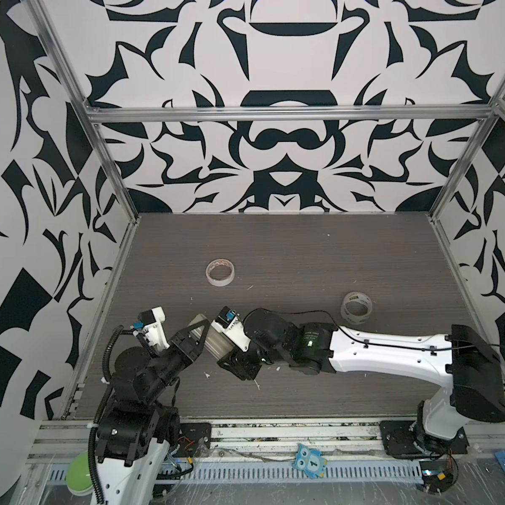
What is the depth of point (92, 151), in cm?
101.4
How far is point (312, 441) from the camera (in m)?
0.76
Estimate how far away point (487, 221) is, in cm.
99.0
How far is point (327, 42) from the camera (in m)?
0.81
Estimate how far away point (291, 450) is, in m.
0.74
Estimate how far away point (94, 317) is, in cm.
101.6
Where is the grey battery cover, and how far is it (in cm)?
(223, 401), 81.9 cm
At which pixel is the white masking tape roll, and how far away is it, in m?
(221, 283), 1.030 m
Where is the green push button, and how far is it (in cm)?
(78, 479), 70.5 cm
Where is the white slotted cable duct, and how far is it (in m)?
(246, 472), 0.718 m
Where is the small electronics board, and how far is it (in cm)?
(435, 481), 71.7 cm
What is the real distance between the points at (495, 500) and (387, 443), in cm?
23.6
